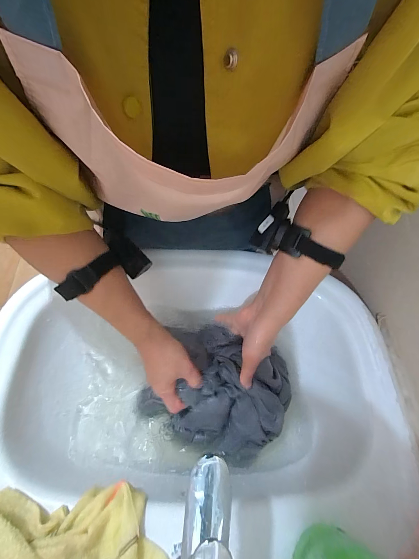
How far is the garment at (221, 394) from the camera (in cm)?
40.8
